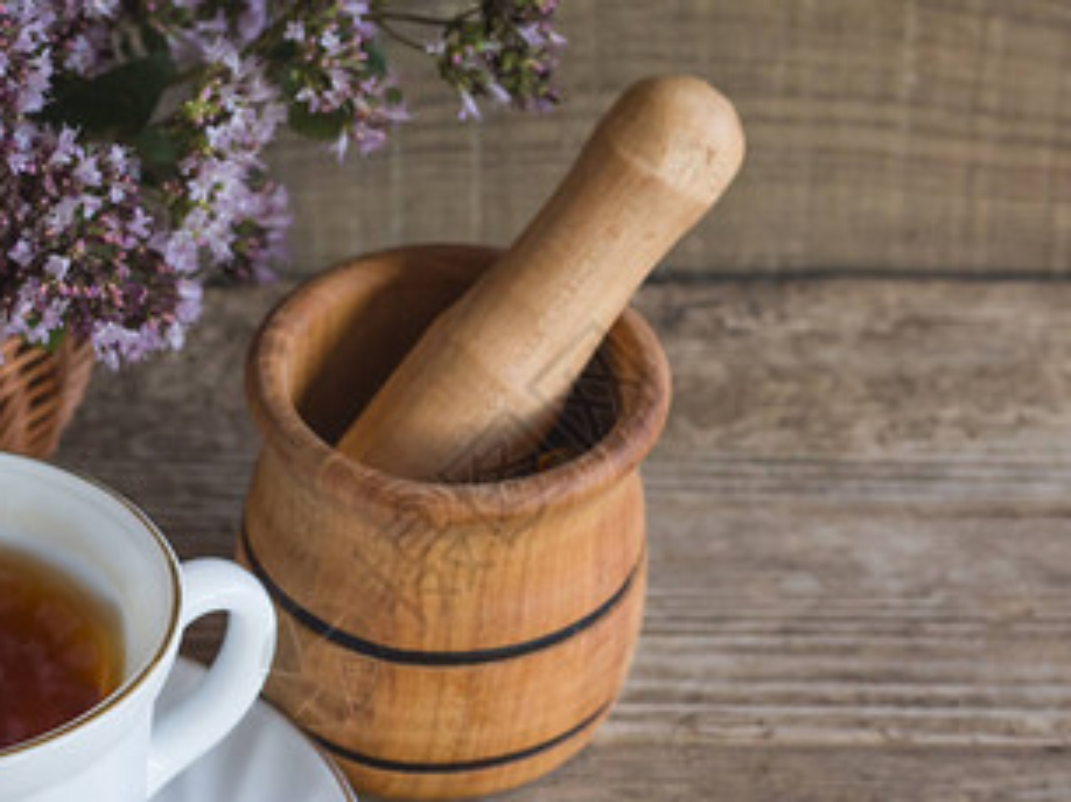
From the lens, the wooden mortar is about 527mm away.
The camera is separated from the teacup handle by 523mm.
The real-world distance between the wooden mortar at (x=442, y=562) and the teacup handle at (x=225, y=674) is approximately 45mm.
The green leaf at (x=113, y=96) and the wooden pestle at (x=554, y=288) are 97mm apart.
